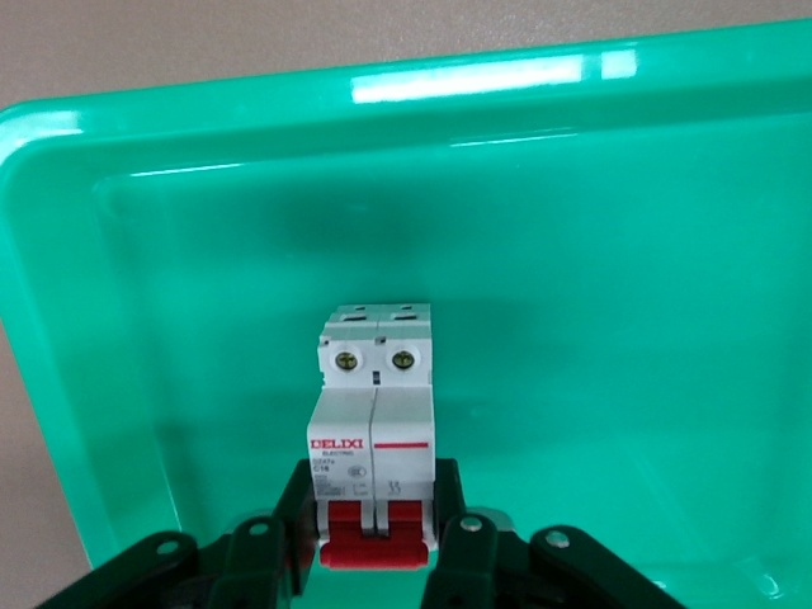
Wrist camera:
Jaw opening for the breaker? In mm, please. 35 millimetres
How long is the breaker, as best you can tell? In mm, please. 87 millimetres
